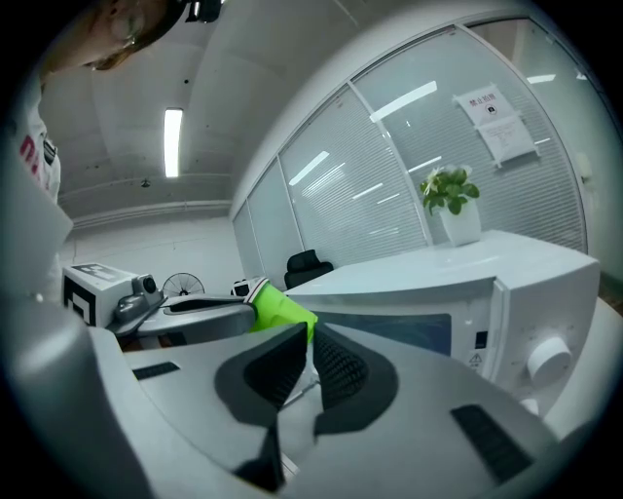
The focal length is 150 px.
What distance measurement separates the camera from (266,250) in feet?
6.826

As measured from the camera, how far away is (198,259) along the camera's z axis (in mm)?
2556

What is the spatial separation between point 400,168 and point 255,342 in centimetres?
106.4

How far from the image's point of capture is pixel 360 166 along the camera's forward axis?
3.114 ft

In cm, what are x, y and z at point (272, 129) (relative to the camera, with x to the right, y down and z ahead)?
(-52.4, -152.4, 153.5)

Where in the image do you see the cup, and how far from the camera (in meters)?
[276,310], 0.141 meters

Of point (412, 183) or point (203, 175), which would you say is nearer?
point (412, 183)

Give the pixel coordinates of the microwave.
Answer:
(468,313)

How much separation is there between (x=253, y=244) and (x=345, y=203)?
1.799 metres

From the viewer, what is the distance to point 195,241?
2600 millimetres

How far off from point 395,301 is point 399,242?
86.3cm

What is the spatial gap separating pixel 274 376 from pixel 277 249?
6.035 feet

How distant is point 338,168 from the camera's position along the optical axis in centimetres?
107.6

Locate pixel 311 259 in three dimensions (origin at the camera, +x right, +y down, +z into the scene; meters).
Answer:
(-0.010, 0.099, 1.287)

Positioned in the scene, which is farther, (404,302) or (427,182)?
(427,182)

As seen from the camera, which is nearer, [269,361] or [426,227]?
[269,361]

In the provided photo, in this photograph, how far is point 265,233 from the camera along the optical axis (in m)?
2.024

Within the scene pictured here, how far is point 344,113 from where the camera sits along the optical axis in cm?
93.1

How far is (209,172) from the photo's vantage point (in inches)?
103.34
